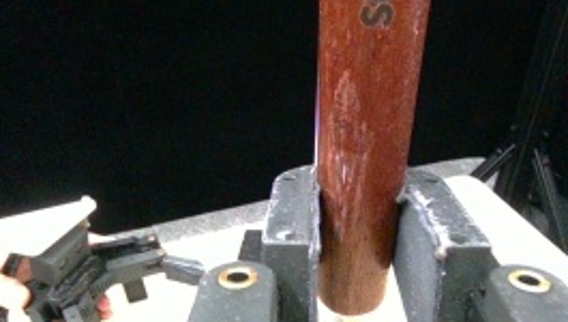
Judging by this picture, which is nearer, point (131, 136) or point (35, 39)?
point (35, 39)

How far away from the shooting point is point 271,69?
106.5 cm

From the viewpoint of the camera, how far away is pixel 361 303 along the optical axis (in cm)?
9.7

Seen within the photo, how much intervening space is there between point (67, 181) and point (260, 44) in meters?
0.525

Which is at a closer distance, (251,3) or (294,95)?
(251,3)

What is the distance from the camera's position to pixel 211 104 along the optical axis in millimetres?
1065

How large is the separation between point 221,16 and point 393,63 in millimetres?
952

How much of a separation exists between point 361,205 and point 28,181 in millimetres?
1100

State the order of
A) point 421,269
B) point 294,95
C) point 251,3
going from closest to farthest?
point 421,269
point 251,3
point 294,95

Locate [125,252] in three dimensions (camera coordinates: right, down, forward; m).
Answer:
(-0.136, 0.079, 0.408)

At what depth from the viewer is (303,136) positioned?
1186 mm

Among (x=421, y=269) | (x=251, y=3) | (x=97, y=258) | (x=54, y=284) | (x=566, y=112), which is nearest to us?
(x=421, y=269)

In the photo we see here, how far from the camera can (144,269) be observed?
39.6 centimetres

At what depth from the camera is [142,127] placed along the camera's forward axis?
104.5 centimetres

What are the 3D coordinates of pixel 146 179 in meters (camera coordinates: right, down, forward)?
(-0.322, 0.044, 1.116)

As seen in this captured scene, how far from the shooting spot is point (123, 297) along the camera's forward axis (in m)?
0.489

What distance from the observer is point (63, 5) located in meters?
0.877

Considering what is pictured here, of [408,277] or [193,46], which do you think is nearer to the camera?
[408,277]

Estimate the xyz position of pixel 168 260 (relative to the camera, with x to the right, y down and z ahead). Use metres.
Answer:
(-0.097, 0.084, 0.395)

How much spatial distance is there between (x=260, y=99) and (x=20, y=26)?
1.609 ft

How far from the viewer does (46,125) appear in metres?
0.980

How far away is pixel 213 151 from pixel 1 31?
18.90 inches
